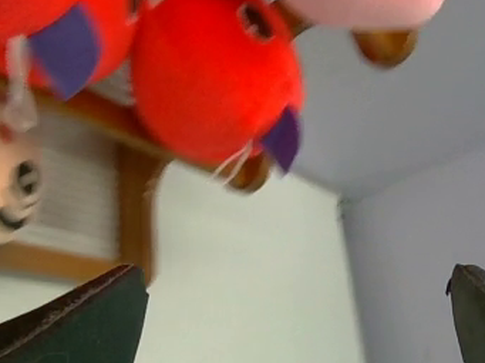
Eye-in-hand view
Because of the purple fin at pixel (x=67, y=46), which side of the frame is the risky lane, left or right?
Left.
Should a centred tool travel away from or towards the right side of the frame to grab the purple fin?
Away from.
